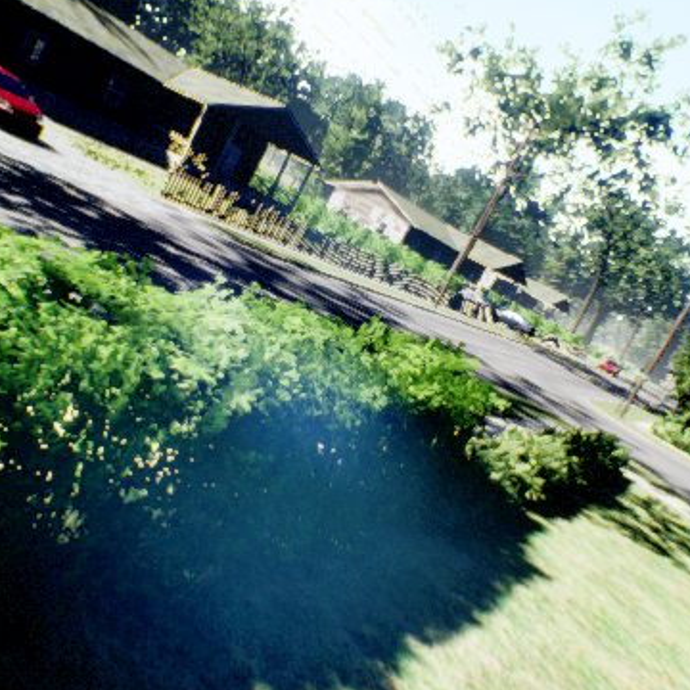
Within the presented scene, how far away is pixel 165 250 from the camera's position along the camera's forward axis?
14066 mm

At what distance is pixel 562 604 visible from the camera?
6976 millimetres

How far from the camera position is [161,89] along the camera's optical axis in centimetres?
3640

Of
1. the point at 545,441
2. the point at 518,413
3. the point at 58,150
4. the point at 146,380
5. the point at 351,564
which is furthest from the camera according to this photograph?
the point at 58,150

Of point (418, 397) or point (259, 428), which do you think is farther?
point (418, 397)

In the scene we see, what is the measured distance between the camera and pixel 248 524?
3889 mm

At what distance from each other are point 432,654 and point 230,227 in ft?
68.7

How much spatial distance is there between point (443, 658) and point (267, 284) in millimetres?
12508

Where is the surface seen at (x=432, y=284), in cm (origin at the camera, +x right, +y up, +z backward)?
(565, 400, -3987)

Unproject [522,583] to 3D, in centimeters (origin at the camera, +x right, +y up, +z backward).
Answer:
(194, -260, -696)

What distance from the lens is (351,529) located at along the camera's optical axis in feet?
17.6

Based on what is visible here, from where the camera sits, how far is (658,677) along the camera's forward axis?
21.4 feet

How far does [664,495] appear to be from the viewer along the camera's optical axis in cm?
1583

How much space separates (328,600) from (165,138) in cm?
3520

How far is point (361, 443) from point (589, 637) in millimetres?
3732

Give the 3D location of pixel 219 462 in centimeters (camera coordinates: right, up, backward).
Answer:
(-77, -72, -380)

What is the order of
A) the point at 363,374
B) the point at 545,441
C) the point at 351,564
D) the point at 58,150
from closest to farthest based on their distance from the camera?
the point at 363,374
the point at 351,564
the point at 545,441
the point at 58,150

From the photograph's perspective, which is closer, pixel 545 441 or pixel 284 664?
pixel 284 664

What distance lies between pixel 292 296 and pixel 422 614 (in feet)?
39.6

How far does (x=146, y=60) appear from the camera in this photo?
117 ft

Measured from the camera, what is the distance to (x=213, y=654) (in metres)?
3.79

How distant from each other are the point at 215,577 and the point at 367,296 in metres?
21.7
